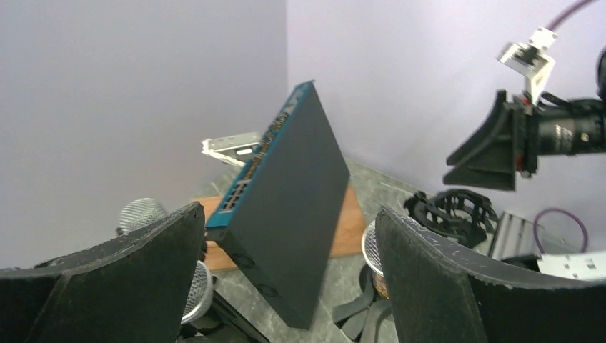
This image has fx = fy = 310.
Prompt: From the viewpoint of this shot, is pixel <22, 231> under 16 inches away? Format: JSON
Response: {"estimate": false}

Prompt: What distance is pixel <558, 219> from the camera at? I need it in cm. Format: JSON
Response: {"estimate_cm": 74.2}

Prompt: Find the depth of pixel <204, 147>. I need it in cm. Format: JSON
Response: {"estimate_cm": 57.5}

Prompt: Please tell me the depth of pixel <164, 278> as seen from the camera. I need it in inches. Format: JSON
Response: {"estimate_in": 4.1}

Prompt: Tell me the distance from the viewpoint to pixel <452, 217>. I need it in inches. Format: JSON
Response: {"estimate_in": 17.5}

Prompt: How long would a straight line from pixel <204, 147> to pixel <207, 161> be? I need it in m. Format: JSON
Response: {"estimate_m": 0.283}

